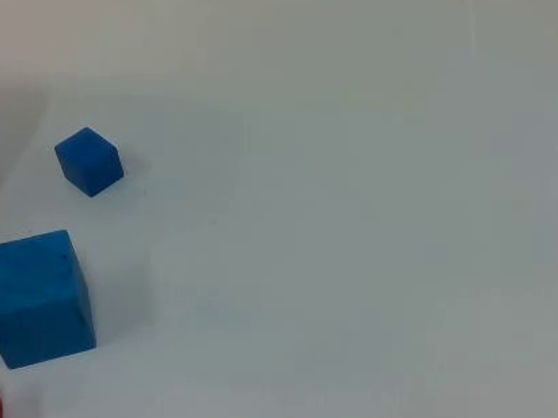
which way should the small blue cube seen at column 88, row 162 move sideways to be horizontally centered in the image? one word please. -> right
Fingers open to 7 cm. Is the small blue cube seen at column 88, row 162 too wide for them? Yes or no? -> no
